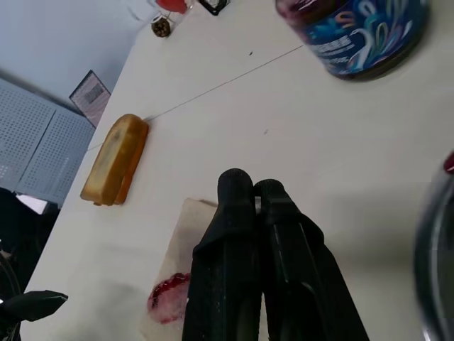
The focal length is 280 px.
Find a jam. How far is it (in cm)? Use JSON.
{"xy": [360, 38], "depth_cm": 14.2}
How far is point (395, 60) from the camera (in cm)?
15.4
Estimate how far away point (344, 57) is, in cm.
15.6
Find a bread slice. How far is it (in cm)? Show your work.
Location: (108, 184)
Edges: (99, 204), (137, 117)
Size in the image = √((137 − 99)² + (204 − 117)²) = 95 px
Real size ≈ 13.6 cm
Distance = focal length × real size ÷ size in the image = 280 × 13.6 ÷ 95 = 40.1 cm
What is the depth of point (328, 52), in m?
0.16
